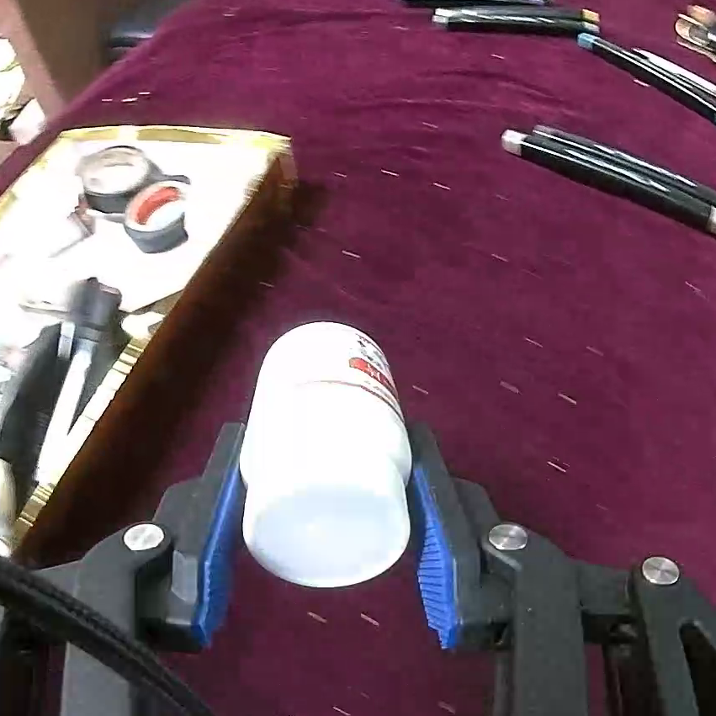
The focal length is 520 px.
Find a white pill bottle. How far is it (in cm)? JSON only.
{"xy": [326, 460], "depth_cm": 8.7}
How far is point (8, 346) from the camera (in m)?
0.28
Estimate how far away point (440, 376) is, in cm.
23.2
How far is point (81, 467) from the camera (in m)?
0.21
